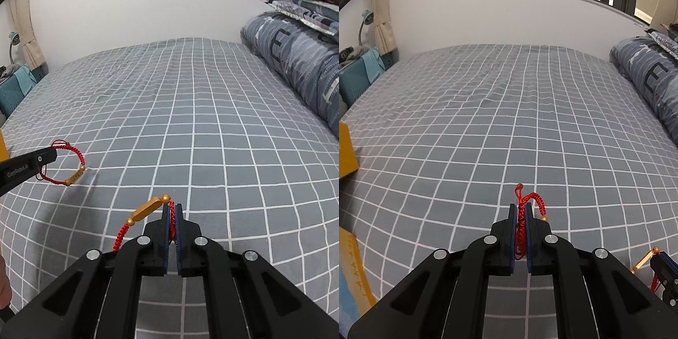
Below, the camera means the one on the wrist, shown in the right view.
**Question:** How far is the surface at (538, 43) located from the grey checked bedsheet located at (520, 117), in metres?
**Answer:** Around 0.697 metres, point to point.

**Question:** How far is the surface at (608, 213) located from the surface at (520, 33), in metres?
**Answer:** Around 0.951 metres, point to point.

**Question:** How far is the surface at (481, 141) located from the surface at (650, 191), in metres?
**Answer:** Around 0.356 metres, point to point.

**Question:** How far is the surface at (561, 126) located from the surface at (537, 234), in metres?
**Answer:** Around 0.320 metres, point to point.

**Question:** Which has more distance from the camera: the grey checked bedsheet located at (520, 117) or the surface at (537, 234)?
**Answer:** I think the grey checked bedsheet located at (520, 117).

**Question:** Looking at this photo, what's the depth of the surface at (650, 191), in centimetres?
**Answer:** The camera is 22.2 centimetres from the surface at (650, 191).

